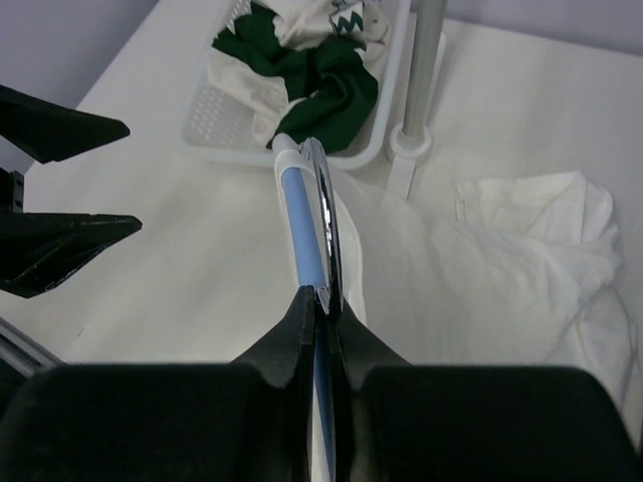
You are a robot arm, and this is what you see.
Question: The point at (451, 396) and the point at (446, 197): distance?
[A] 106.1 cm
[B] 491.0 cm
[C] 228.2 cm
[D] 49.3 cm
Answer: D

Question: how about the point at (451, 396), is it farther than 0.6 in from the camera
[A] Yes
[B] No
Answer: A

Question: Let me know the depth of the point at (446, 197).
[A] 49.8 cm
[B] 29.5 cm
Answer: A

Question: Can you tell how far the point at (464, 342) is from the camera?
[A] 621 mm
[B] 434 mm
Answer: B

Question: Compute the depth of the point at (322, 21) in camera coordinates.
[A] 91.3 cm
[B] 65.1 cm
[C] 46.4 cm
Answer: C

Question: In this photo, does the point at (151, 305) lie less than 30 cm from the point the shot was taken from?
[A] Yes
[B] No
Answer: B

